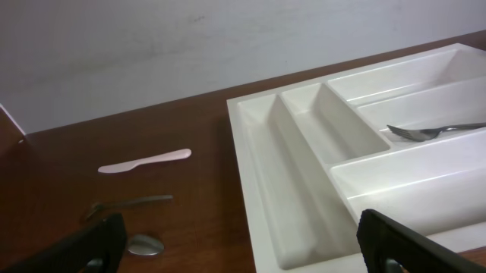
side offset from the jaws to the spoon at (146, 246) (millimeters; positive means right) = -111
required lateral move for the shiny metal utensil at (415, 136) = right
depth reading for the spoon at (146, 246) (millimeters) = 280
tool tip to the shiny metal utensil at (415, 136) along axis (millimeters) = 234
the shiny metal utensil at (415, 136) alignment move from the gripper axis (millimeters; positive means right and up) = [238, -76]
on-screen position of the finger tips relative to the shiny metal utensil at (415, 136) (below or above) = below
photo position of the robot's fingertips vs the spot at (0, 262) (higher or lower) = higher
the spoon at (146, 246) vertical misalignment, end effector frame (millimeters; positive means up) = -163
